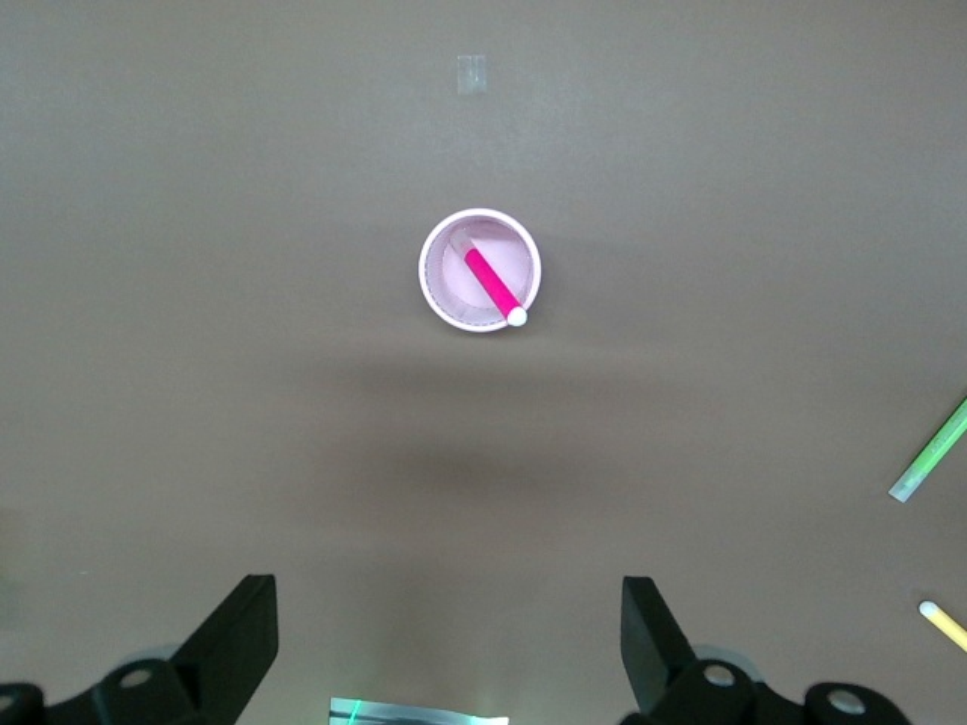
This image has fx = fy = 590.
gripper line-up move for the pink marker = right by 3 cm, up by 8 cm
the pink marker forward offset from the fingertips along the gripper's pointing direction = 26 cm
